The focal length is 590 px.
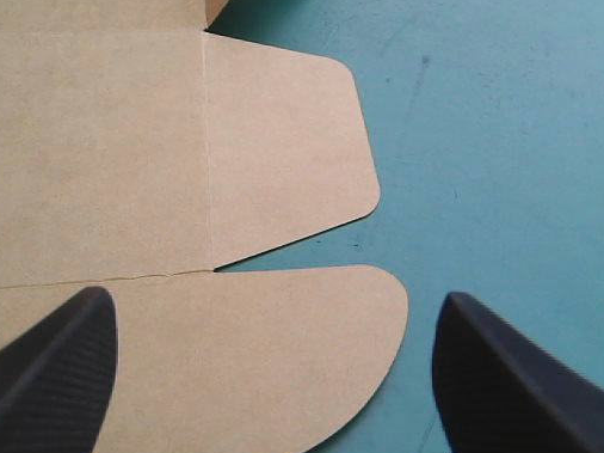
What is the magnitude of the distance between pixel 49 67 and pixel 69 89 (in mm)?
27

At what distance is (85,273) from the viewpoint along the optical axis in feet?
0.97

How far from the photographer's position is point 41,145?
0.34m

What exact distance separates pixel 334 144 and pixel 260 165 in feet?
0.16

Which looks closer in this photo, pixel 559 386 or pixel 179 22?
pixel 559 386

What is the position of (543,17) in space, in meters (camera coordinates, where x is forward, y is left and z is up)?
(0.456, -0.186, 0.161)

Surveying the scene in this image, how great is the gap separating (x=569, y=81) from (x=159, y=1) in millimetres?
301

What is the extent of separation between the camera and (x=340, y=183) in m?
0.34

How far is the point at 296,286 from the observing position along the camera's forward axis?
11.92 inches

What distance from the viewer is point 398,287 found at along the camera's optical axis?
308mm

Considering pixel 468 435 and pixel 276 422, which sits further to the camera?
pixel 276 422

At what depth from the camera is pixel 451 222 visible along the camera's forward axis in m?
0.34

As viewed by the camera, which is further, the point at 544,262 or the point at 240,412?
the point at 544,262

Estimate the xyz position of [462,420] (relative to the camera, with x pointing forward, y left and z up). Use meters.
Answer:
(0.112, -0.029, -0.034)

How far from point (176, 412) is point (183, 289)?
5.9 centimetres

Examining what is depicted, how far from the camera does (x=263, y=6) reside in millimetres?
441

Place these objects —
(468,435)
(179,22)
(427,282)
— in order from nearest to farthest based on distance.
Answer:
(468,435) < (427,282) < (179,22)

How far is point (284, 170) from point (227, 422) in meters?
0.15

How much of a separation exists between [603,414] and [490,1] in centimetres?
44.6

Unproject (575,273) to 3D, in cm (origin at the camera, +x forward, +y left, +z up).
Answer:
(32.3, -14.3, -2.4)

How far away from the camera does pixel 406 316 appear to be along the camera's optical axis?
0.983ft

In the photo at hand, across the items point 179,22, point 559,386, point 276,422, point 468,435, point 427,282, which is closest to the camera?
point 559,386

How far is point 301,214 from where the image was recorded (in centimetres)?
32.9
